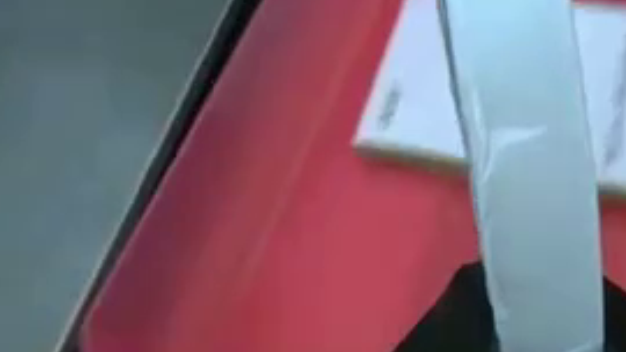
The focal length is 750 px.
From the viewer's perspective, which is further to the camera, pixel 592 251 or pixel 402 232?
pixel 402 232

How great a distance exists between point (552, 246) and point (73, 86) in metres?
1.58

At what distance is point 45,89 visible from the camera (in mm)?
1589

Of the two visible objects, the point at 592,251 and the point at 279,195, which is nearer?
the point at 592,251

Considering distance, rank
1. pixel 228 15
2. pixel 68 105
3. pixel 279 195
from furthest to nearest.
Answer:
1. pixel 68 105
2. pixel 228 15
3. pixel 279 195

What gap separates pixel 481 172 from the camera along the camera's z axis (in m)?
0.08

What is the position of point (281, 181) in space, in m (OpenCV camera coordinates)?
(-0.012, 0.003, 0.331)

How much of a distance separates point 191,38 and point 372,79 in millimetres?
1255

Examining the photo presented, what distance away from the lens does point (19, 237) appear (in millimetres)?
1441

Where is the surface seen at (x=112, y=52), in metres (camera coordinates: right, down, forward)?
(-0.390, -0.248, 1.587)

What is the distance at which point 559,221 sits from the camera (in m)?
0.08

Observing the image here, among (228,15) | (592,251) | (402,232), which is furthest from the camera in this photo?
(228,15)

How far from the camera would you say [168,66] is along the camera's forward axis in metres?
1.53

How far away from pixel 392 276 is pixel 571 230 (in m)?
0.22

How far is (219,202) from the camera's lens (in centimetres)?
32.7

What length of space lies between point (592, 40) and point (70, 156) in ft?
4.32

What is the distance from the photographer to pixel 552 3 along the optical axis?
0.08m

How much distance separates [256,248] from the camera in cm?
32.0

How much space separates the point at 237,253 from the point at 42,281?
115.7 centimetres

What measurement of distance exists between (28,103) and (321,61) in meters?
1.35

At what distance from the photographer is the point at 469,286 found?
94 millimetres

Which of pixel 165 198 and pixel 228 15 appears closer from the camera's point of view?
pixel 165 198

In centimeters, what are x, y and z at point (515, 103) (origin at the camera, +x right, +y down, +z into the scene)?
(2.2, -0.8, 7.9)
